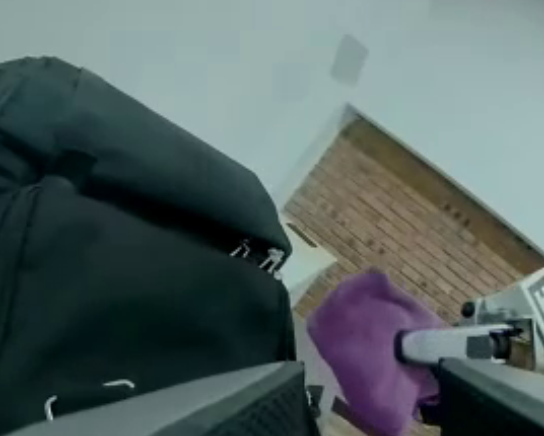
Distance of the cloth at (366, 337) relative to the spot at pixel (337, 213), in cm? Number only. 147.2
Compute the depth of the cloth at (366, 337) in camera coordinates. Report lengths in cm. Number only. 19.3
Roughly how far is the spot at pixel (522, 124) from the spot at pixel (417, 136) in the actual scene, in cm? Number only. 57.6
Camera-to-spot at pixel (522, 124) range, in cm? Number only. 116.6
